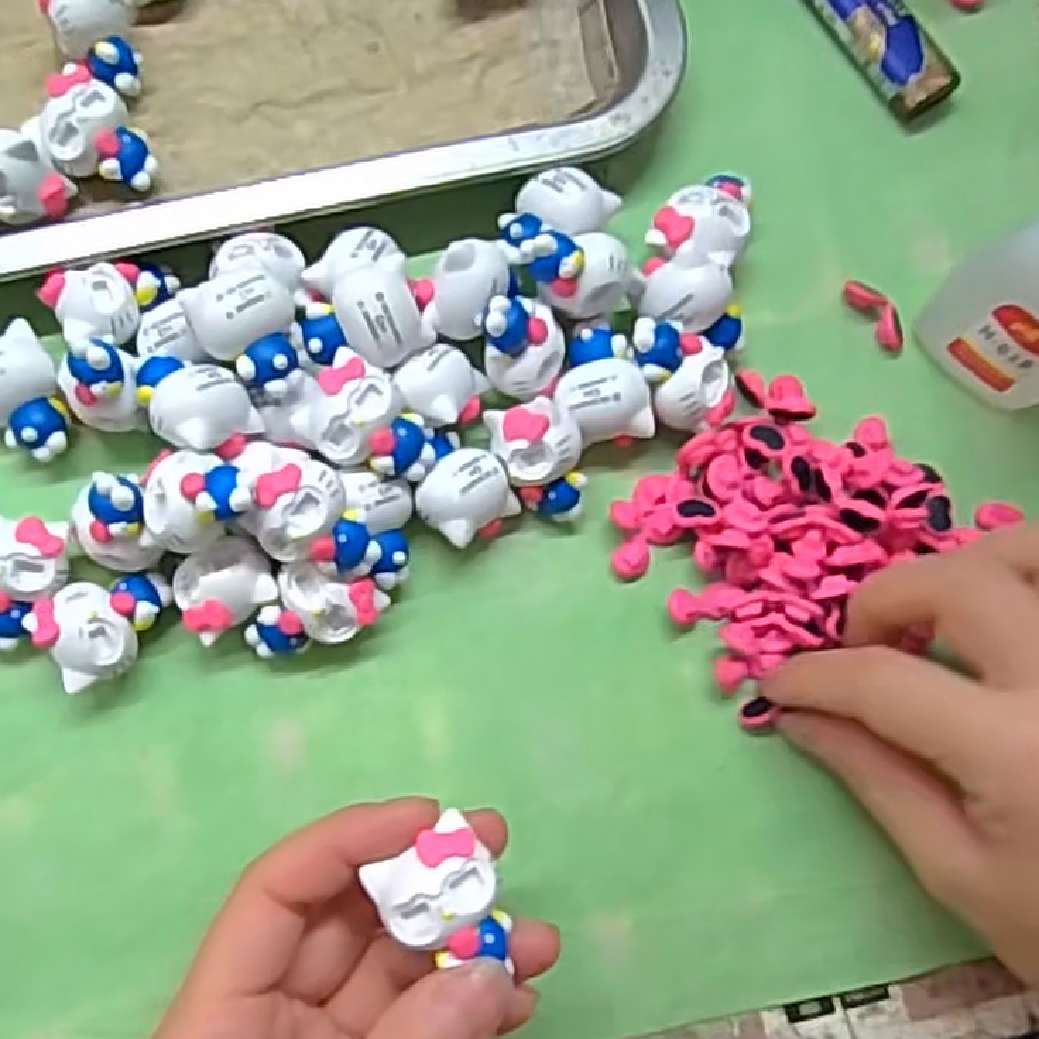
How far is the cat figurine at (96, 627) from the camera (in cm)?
26.6
